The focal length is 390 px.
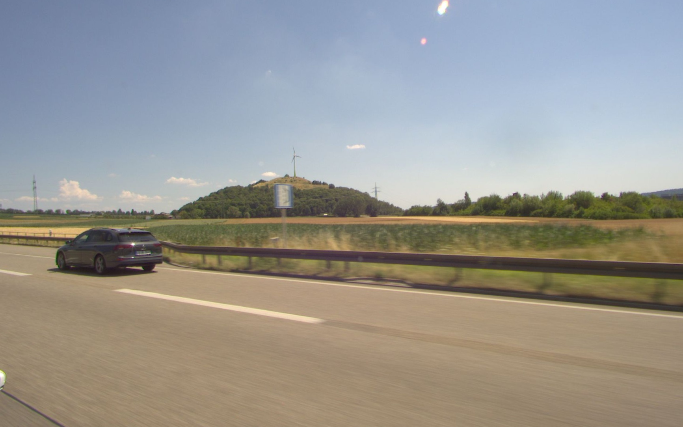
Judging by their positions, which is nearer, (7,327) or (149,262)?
(7,327)

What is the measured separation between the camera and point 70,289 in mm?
9460

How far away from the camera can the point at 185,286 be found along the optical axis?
32.9 ft

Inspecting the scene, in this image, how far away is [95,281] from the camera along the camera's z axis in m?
10.8

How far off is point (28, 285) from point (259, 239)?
666 inches

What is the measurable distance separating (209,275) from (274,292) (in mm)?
4118

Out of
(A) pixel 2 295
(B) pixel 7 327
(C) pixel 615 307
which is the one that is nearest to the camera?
(B) pixel 7 327

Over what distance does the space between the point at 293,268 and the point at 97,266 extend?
633cm

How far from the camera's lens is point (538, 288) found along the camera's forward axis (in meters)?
8.48

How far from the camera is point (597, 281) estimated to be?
28.8 feet

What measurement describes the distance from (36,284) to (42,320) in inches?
196

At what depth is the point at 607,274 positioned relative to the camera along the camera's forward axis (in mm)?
7641

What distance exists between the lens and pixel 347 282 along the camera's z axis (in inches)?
422

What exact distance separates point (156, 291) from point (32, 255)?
15936 mm

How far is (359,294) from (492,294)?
2971 millimetres

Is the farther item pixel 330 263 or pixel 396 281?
pixel 330 263

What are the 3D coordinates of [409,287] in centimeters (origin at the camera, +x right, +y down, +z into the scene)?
(171, 179, 962)

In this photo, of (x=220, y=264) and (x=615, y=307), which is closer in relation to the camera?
(x=615, y=307)

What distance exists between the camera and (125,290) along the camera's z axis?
928cm

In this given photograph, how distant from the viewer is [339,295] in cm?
873

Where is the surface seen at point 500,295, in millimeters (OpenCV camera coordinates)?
(3515, 1734, 8456)

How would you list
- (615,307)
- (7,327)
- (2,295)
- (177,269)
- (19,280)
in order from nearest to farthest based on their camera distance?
1. (7,327)
2. (615,307)
3. (2,295)
4. (19,280)
5. (177,269)

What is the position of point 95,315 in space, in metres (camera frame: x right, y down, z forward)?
(-4.26, 1.69, 6.74)
